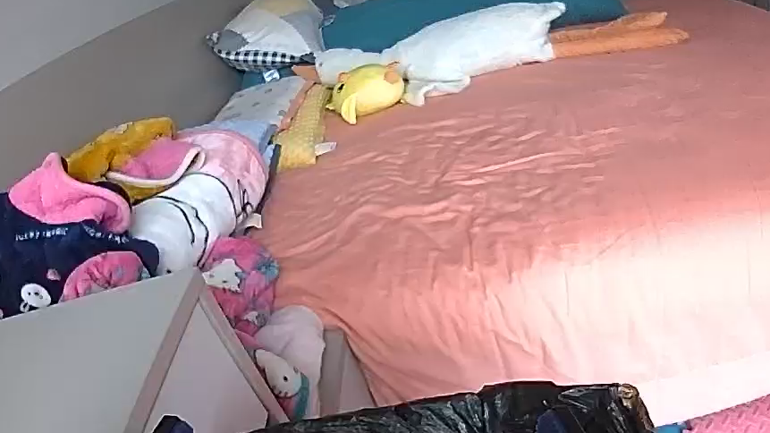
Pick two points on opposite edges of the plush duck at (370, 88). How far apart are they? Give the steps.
Real size ≈ 21.7 cm
Edges: (329, 108), (400, 74)
Apparent size = √((400 − 329)² + (108 − 74)²) = 79 px
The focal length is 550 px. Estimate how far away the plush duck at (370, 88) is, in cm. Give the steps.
Distance from the camera = focal length × real size ÷ apparent size = 550 × 21.7 ÷ 79 = 151.1 cm
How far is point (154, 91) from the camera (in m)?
1.339
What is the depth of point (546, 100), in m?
1.218
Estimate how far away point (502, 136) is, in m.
1.136
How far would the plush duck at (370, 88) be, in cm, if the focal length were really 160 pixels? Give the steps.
Distance from the camera = focal length × real size ÷ apparent size = 160 × 21.7 ÷ 79 = 43.9 cm
